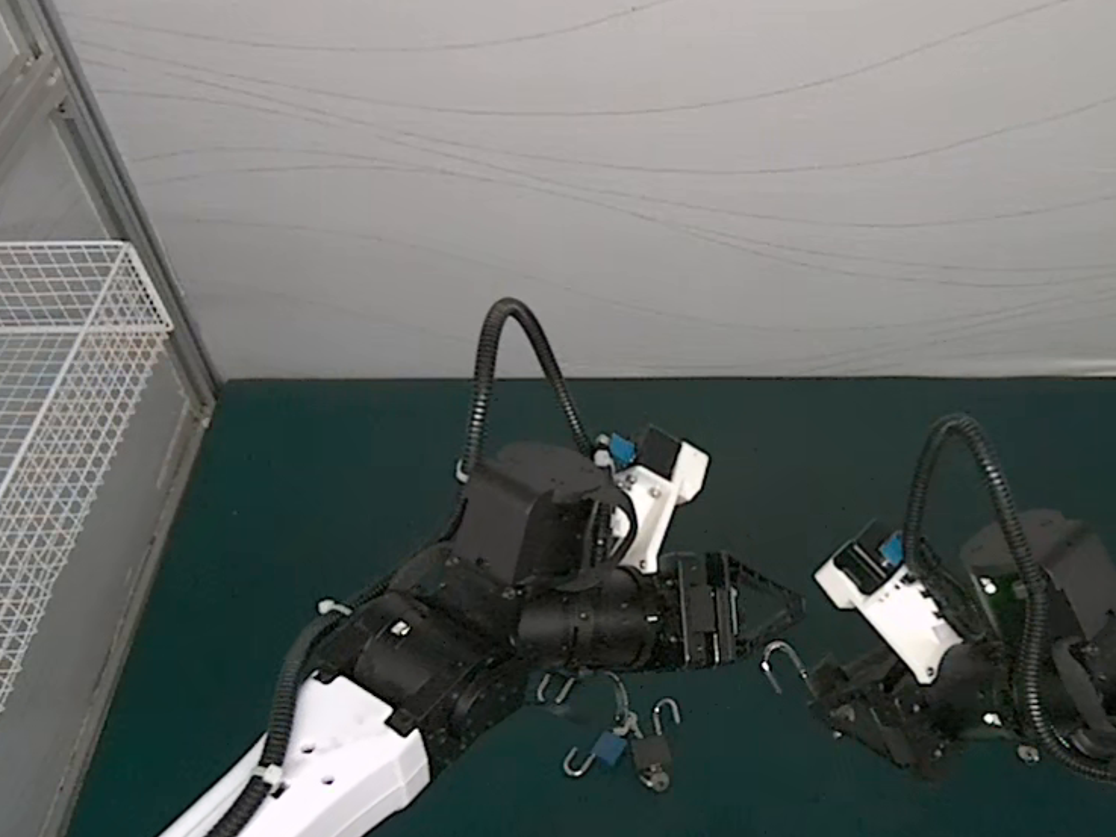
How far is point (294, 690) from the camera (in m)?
0.506
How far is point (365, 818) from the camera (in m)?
0.501
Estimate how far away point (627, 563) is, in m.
0.643
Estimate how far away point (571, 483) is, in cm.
56.0
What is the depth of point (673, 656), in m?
0.625
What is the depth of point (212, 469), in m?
1.195
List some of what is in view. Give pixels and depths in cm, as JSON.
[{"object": "dark padlock", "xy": [654, 771], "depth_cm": 94.2}]
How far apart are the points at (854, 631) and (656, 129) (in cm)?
57.4
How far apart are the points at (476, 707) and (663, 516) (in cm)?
18.0
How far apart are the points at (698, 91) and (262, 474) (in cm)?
59.7
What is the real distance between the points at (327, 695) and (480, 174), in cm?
69.7
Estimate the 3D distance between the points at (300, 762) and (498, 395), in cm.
19.6
